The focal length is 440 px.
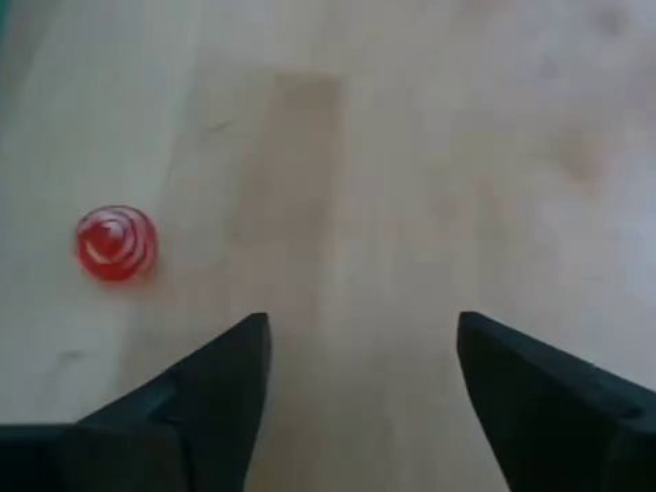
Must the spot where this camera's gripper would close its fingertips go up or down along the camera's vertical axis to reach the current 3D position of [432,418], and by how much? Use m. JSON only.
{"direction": "down", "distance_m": 0.023}

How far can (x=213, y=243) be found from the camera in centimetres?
11.8

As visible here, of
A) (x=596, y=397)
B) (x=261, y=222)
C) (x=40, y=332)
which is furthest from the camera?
(x=261, y=222)

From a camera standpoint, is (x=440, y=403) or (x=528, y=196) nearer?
(x=440, y=403)

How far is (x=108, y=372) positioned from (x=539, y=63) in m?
0.186

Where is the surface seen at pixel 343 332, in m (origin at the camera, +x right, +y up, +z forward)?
(0.004, -0.023, 0.115)

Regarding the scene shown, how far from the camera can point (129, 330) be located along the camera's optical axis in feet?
0.344

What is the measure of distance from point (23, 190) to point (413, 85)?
126mm

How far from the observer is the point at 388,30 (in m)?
0.168

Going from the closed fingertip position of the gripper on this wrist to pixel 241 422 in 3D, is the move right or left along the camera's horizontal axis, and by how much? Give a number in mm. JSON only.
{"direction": "left", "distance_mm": 25}

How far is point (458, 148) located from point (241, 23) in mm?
87

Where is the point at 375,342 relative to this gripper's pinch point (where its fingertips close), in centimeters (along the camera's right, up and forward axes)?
(0.4, -0.5, 0.7)

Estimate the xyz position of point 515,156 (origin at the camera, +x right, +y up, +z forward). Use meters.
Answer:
(0.065, 0.031, 0.154)

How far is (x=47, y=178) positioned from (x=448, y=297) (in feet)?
0.375

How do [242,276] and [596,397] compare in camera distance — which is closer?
[596,397]

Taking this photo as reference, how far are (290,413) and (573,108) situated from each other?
0.154m

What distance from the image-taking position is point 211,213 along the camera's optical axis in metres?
0.122

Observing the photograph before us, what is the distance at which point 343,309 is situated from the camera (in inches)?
4.65

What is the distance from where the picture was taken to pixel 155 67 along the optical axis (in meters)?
0.139

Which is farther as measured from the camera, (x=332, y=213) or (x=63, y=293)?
(x=332, y=213)

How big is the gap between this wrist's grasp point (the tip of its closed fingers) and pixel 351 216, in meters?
0.036

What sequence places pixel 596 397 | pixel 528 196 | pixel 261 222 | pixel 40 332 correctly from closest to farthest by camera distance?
1. pixel 596 397
2. pixel 40 332
3. pixel 261 222
4. pixel 528 196

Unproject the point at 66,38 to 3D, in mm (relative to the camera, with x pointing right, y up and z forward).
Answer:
(-82, 65, 136)

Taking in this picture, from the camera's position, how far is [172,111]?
133mm

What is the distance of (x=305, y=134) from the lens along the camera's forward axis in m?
0.140

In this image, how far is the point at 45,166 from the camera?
0.118m

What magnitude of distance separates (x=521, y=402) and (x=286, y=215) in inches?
2.99
